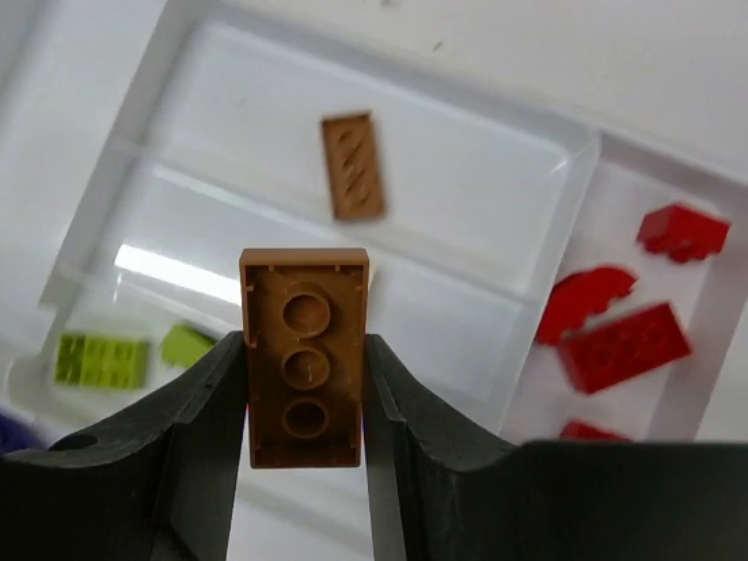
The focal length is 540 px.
Operator: Turning the picture a quarter turn counterclockwise, is the yellow-green lego at pixel (94, 362) then below or above the red lego at pixel (602, 356)?
Robot: below
Operator: A tray lid slides in from the camera's right side. Which is hidden first: the yellow-green lego at pixel (94, 362) or the red lego at pixel (602, 356)?
Robot: the red lego
